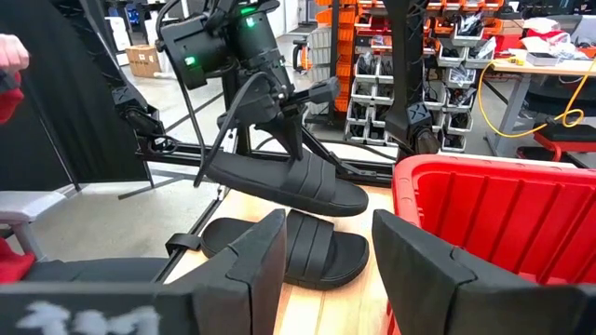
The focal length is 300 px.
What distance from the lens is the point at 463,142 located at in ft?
6.88

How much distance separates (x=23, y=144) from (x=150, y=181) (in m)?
0.76

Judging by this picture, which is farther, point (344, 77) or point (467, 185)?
point (344, 77)

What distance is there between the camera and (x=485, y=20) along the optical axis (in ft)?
5.82

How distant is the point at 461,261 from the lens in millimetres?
67

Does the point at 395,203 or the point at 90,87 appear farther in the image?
the point at 90,87

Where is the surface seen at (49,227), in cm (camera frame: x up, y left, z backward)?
(-34.2, 146.0, -173.9)

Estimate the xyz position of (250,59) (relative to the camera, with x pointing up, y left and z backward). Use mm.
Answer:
(140, 63, -382)

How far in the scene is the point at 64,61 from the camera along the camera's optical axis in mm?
1699

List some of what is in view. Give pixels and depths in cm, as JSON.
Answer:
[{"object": "black slide", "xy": [284, 181], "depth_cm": 45.2}]

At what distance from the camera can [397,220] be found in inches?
3.69

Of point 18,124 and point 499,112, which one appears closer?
point 18,124

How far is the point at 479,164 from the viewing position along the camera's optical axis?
30.6 centimetres

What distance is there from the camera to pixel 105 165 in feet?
6.71

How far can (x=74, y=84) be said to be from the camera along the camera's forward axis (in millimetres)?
1764

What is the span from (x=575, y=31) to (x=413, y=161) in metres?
2.96

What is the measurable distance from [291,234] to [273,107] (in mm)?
183

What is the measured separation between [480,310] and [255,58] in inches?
14.89
